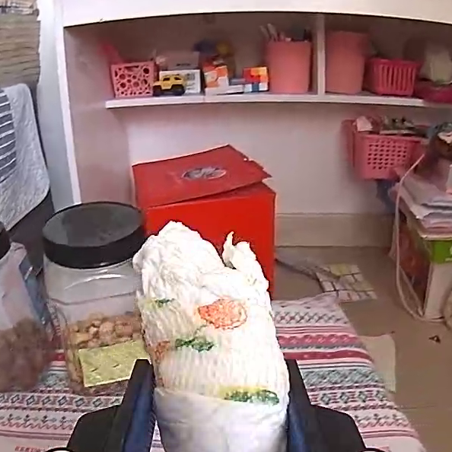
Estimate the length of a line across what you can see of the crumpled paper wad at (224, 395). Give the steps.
Real size ≈ 3.1 cm
Edges: (155, 407), (289, 384)
Apparent size = √((289 - 155)² + (407 - 384)²) = 136 px
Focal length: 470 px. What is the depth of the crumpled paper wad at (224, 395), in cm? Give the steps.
Depth = focal length × real size / apparent size = 470 × 3.1 / 136 = 10.7 cm
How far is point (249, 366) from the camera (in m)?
0.102
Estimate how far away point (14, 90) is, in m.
0.935
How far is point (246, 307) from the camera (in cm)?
11.1
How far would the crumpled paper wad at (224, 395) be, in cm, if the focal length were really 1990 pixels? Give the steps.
Depth = focal length × real size / apparent size = 1990 × 3.1 / 136 = 45.4 cm
